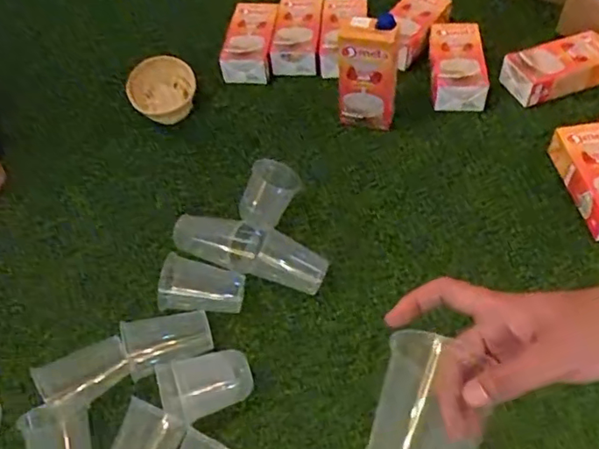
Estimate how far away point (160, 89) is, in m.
1.070
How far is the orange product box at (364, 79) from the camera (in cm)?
98.5
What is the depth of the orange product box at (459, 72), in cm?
109.9
